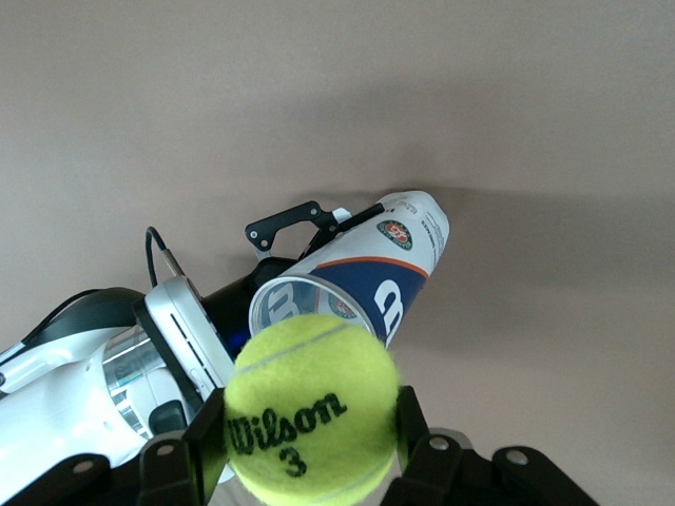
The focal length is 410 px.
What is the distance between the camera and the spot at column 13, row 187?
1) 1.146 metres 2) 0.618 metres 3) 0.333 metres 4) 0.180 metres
2
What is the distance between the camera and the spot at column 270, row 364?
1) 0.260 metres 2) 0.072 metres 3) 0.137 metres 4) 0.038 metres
3
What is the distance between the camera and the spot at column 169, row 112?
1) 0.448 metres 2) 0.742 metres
1
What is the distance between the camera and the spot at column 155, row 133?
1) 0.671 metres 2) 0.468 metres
2
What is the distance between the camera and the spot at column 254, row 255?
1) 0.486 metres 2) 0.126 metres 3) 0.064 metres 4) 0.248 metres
1
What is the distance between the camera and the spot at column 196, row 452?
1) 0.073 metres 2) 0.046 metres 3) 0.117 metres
3
